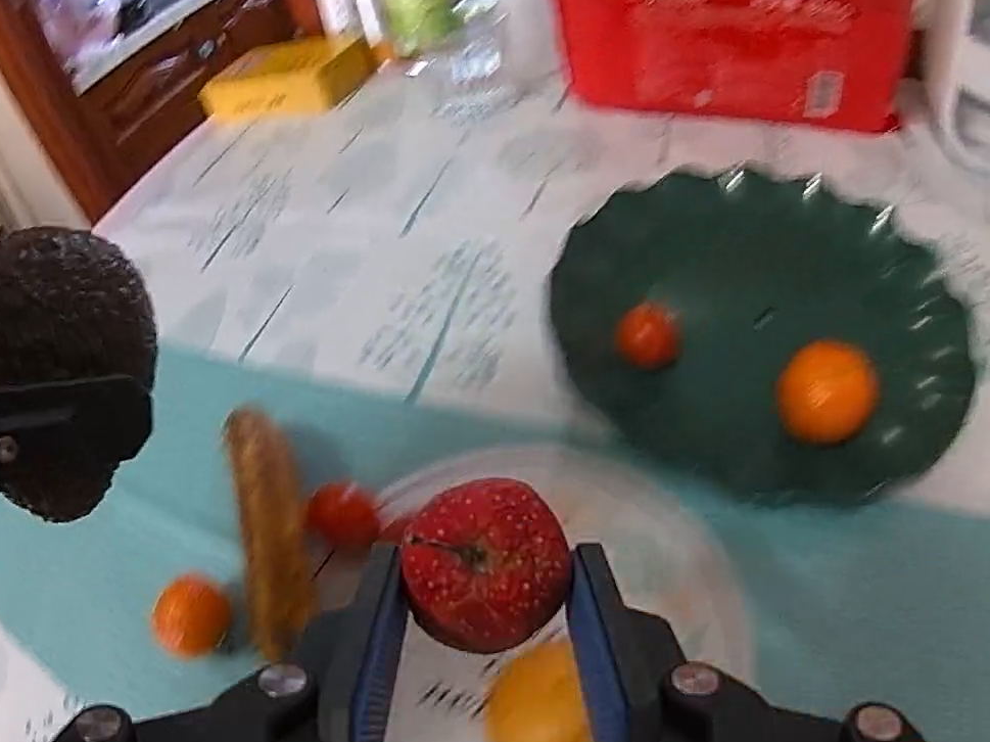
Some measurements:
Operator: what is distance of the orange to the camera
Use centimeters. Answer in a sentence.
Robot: Relative to the camera, the orange sits at a depth of 24.1 cm.
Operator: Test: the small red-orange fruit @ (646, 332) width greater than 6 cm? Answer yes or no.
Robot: no
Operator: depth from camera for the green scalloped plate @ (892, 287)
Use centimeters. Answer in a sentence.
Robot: The estimated depth of the green scalloped plate @ (892, 287) from the camera is 30.3 cm.
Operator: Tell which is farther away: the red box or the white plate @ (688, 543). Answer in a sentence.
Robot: Of the red box and the white plate @ (688, 543), the one sitting further away is the red box.
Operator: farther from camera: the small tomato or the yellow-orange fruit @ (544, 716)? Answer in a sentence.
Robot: Depth comparison of the small tomato and the yellow-orange fruit @ (544, 716): the farther is the small tomato.
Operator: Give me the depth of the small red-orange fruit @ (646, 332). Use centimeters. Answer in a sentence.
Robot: The scene depth at the small red-orange fruit @ (646, 332) is 29.9 cm.
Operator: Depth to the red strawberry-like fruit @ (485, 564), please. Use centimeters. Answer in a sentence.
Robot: Relative to the camera, the red strawberry-like fruit @ (485, 564) sits at a depth of 10.2 cm.
